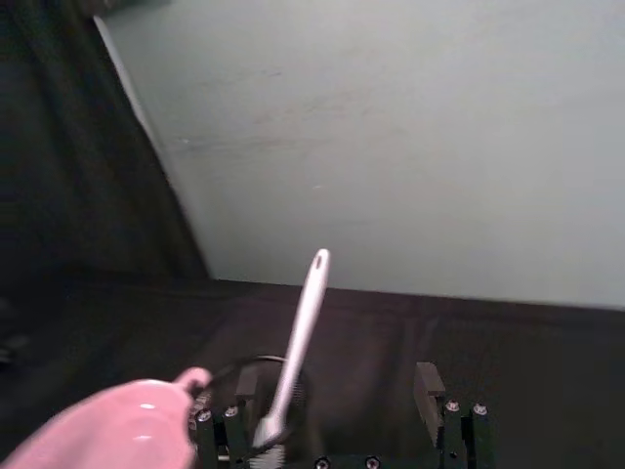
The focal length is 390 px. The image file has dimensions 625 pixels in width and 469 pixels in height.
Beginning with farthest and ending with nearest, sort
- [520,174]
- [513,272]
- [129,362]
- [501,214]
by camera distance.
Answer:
[513,272] → [501,214] → [520,174] → [129,362]

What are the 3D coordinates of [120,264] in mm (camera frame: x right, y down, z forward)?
(-487, 74, 974)

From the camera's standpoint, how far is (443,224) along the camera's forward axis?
2.462 feet

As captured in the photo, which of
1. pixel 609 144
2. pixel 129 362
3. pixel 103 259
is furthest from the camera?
pixel 103 259

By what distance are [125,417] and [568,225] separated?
71.4cm

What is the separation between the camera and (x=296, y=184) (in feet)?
2.759

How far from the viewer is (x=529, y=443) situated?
1.012ft

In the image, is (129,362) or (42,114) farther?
(42,114)

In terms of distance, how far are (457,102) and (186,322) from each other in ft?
1.808

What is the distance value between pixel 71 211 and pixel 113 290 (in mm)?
305

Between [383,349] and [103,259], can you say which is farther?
[103,259]

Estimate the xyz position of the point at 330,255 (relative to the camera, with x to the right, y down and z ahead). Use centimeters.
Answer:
(4.3, 4.7, 90.1)

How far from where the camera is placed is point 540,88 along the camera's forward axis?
576mm

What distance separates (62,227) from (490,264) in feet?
3.076

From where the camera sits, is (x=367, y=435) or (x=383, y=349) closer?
(x=367, y=435)

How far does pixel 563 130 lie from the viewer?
59.0 centimetres

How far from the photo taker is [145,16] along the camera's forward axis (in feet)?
2.578

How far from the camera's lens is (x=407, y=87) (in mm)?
651

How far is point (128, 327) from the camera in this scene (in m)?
0.580

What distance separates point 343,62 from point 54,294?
709 mm

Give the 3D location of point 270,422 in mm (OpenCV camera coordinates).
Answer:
(-32, 143, 291)

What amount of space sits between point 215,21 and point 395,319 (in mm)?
646

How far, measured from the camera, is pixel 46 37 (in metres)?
0.784
